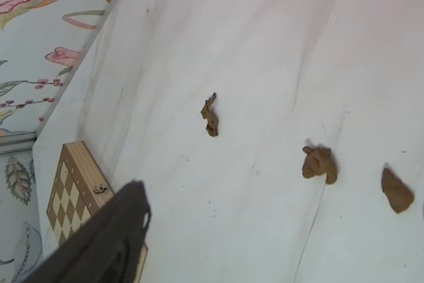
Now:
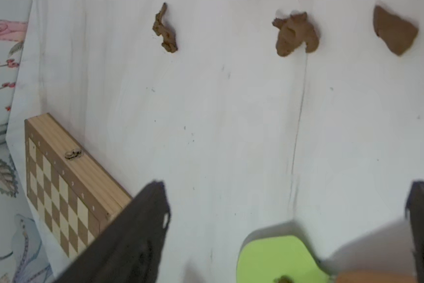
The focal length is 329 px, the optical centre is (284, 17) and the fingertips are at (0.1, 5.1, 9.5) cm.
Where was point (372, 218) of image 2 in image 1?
out of view
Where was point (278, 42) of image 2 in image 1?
[304, 166]
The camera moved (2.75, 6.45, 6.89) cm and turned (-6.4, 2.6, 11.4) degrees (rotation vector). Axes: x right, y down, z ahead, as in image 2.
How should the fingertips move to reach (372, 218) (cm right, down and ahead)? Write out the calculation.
Match in image 1: out of view, so can't triangulate
Estimated depth ≈ 19.5 cm
Right of the camera ≈ 5.3 cm
Down from the camera ≈ 11.2 cm
From the fingertips = (right, down, depth) - fingertips = (5.3, 11.2, 19.5) - (0.1, 5.1, 9.5) = (5.2, 6.1, 10.0) cm
Would the fingertips close on that exact spot? no
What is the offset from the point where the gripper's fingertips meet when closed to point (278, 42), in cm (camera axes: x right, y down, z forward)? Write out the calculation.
Match in image 1: (304, 166)
Lens distortion: small, but non-square pixels can throw off triangulation
Estimated depth ≈ 21.5 cm
Right of the camera = (x - centre x) · depth / focal length = (278 - 284) · 21.5 / 329 = -0.4 cm
Down from the camera = (y - centre y) · depth / focal length = (42 - 17) · 21.5 / 329 = 1.6 cm
From the fingertips = (right, down, depth) - fingertips = (-0.4, 1.6, 21.5) - (0.1, 5.1, 9.5) = (-0.5, -3.5, 12.0) cm
Would the fingertips close on that exact spot? no
